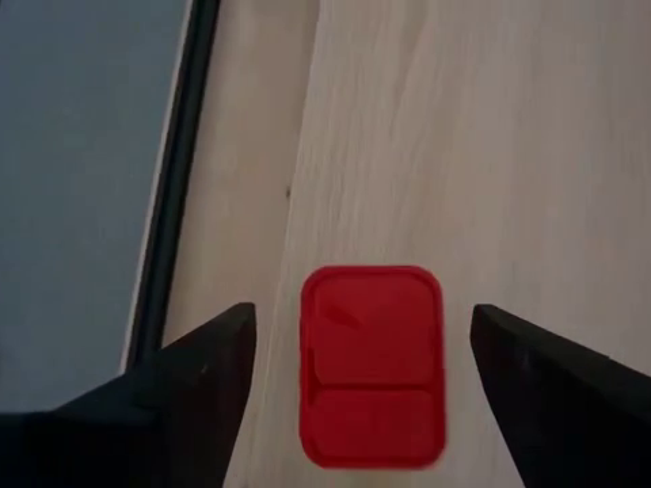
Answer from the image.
> Estimate how far from the lens the point at <216, 361> is. [inches] Answer in a sentence.
Seen from the camera, the point at <216, 361> lies at a depth of 3.0 inches.
> Estimate how far from the lens the red tin @ <375, 365> is. [inches] Answer in a sentence.
Seen from the camera, the red tin @ <375, 365> lies at a depth of 5.5 inches.
> Estimate how far from the lens the point at <560, 315> is. [inches] Answer in a sentence.
Seen from the camera, the point at <560, 315> lies at a depth of 8.4 inches.
> Estimate how far from the lens the point at <35, 115> is. [inches] Answer in a sentence.
Seen from the camera, the point at <35, 115> lies at a depth of 50.9 inches.
> Estimate how far from the lens the point at <187, 282> is. [inches] Answer in a sentence.
Seen from the camera, the point at <187, 282> lies at a depth of 14.8 inches.
> Estimate how far from the lens the point at <544, 182> is. [inches] Answer in a sentence.
Seen from the camera, the point at <544, 182> lies at a depth of 8.8 inches.
